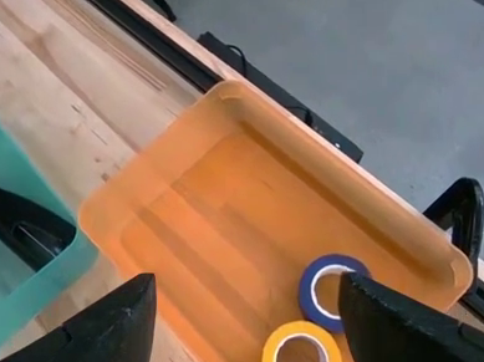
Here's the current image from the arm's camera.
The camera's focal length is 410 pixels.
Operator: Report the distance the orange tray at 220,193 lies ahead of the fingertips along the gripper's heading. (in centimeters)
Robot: About 28.1 cm
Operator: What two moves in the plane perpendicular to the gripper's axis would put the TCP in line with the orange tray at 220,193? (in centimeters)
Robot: 0.5 cm to the left, 5.9 cm down
